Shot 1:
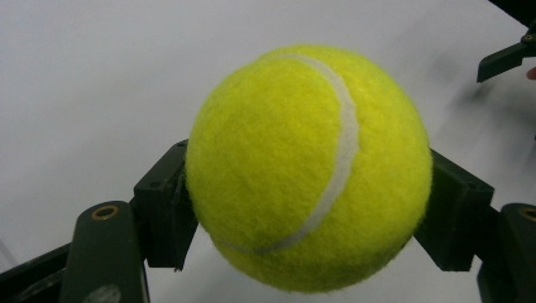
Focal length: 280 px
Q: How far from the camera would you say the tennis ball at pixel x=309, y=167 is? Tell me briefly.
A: I'd estimate 4.3cm.
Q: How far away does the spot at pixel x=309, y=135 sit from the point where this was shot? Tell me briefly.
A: It's roughly 4.3cm from the lens.
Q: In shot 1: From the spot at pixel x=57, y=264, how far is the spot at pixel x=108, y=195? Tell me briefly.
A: About 12.9cm, straight-line.
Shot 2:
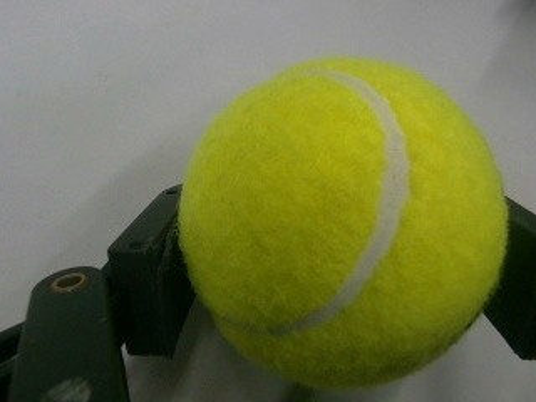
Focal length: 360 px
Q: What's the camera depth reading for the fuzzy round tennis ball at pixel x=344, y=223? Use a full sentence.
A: The camera is 4.2cm from the fuzzy round tennis ball at pixel x=344, y=223.
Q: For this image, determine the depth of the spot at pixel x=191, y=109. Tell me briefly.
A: I'd say 12.7cm.
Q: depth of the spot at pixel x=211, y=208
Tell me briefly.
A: It's 5.0cm away.
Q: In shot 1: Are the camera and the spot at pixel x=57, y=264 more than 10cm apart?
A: no
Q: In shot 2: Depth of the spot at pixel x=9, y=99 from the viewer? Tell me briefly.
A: It's about 11.9cm away.
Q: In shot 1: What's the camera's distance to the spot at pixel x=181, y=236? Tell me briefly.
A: Maybe 7.8cm.
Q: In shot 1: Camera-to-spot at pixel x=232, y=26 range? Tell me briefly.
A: It's about 26.7cm away.
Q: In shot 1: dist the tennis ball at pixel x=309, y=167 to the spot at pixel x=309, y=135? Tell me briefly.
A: Around 0.5cm, point to point.
